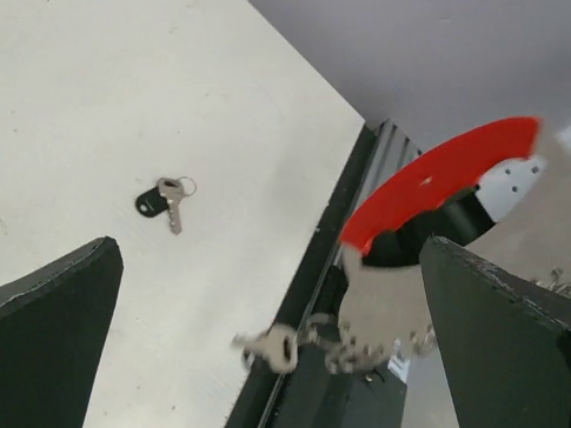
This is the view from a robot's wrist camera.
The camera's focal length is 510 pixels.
<question>Would choosing the red tag at pixel (445, 175) be an error if the request was for whichever of the red tag at pixel (445, 175) and the key at pixel (173, 198) is further right in the image?</question>
<answer>No.</answer>
<question>Imagine looking back at the camera from the far side of the scene. Would the key at pixel (173, 198) be on your right or left compared to the red tag at pixel (445, 175)?</question>
<answer>Right.</answer>
<question>Would it be a mistake to say the key at pixel (173, 198) is farther from the camera than the red tag at pixel (445, 175)?</question>
<answer>No.</answer>
<question>If the lens is focused on the key at pixel (173, 198), should I tell the photographer to turn the focus farther or nearer to sharpen the red tag at pixel (445, 175)?</question>
<answer>Nearer.</answer>
